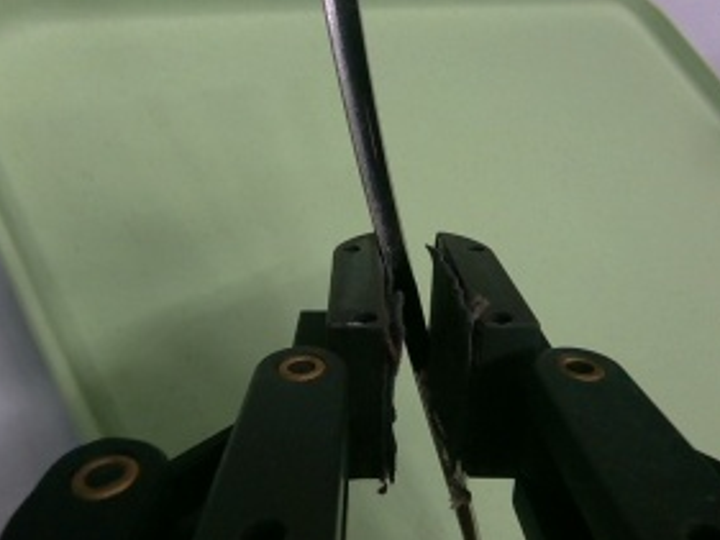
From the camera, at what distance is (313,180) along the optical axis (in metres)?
0.167

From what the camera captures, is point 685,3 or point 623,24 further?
point 685,3

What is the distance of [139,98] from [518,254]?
0.130 meters

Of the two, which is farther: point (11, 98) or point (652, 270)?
point (652, 270)

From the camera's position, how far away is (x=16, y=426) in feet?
0.349

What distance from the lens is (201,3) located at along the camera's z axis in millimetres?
172

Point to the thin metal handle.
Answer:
(370, 149)

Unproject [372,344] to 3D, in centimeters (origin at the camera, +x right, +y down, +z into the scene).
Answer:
(0.2, 1.0, 7.6)

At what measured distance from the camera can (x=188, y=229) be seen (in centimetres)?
14.1

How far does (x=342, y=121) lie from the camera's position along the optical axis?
0.603 feet

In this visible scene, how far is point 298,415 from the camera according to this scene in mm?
63

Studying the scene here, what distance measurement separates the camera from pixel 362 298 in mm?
83

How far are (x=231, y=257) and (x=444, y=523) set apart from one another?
0.085 m

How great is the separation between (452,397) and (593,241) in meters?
0.156

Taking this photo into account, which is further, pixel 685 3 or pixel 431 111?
pixel 685 3

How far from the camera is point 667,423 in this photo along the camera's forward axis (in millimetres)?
63

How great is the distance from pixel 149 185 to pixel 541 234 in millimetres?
137

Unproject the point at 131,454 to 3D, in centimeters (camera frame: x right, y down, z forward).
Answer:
(-2.5, 2.0, 6.0)
